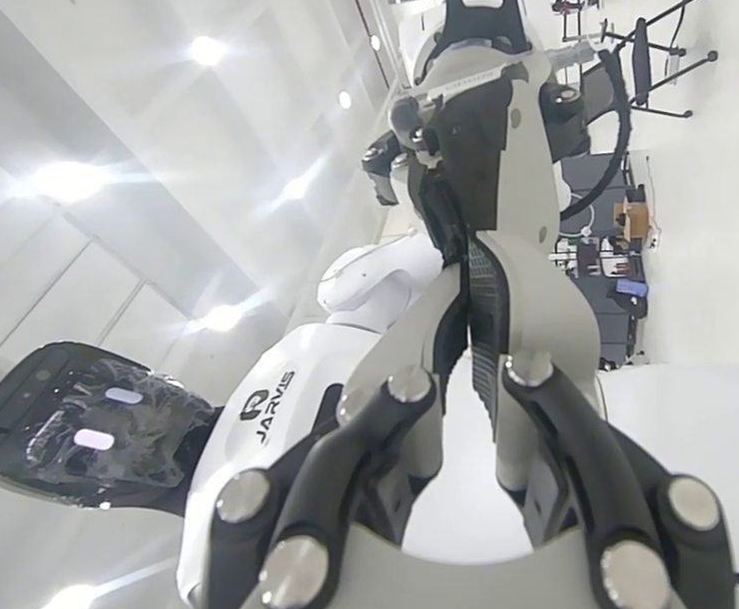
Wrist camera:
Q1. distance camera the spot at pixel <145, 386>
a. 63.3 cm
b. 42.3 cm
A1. a

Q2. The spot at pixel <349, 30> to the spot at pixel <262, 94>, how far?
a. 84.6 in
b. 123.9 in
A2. a

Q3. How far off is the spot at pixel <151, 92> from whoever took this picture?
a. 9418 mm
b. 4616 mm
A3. b

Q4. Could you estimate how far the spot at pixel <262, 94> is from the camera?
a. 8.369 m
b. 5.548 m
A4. b

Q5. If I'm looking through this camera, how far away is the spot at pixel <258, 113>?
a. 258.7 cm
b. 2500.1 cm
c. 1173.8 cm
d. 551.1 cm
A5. d

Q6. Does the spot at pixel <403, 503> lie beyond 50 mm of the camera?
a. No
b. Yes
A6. b

